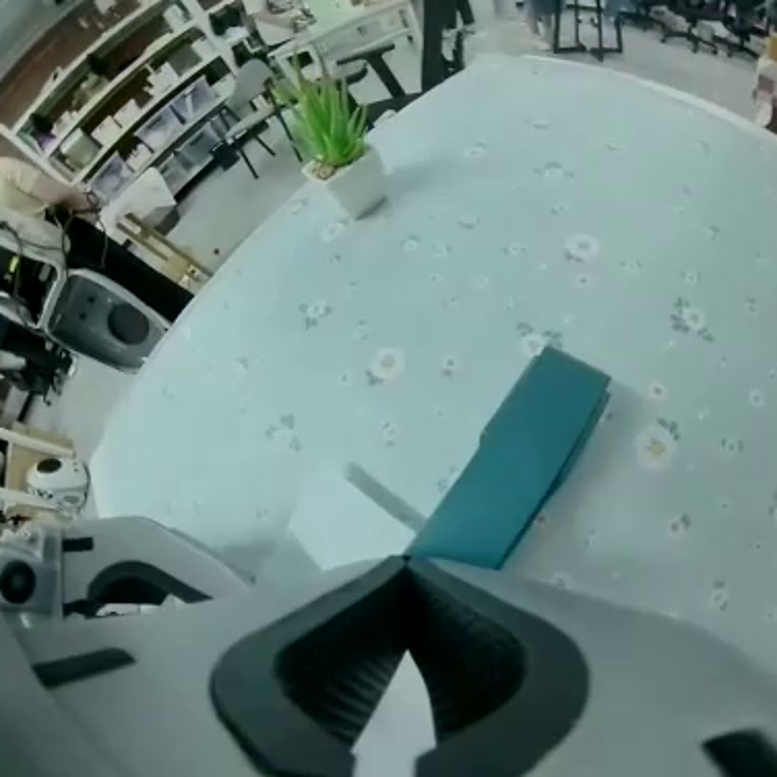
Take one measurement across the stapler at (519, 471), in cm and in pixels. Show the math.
Real span: about 3.2 cm
Edge pixels: (478, 445), (552, 493)
Apparent span = sqrt((552 - 478)^2 + (493 - 445)^2) = 88 px
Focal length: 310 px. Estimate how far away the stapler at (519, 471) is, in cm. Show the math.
Distance = focal length * real span / apparent span = 310 * 3.2 / 88 = 11.3 cm
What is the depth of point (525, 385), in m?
0.116
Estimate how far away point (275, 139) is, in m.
2.290
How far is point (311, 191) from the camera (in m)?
0.281
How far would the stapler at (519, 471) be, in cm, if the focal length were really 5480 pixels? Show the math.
Distance = focal length * real span / apparent span = 5480 * 3.2 / 88 = 199.3 cm
